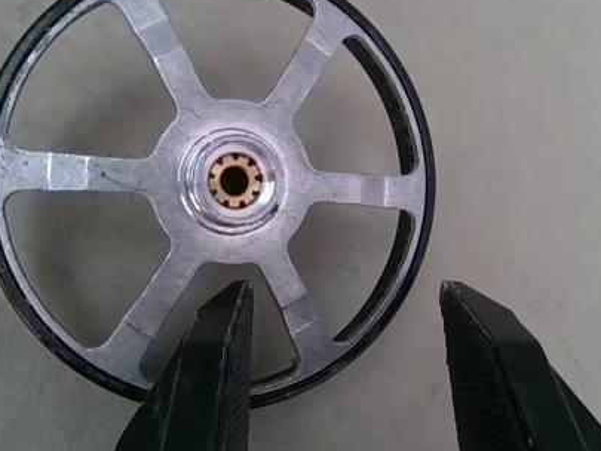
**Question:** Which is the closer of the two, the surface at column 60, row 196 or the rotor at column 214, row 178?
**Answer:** rotor at column 214, row 178

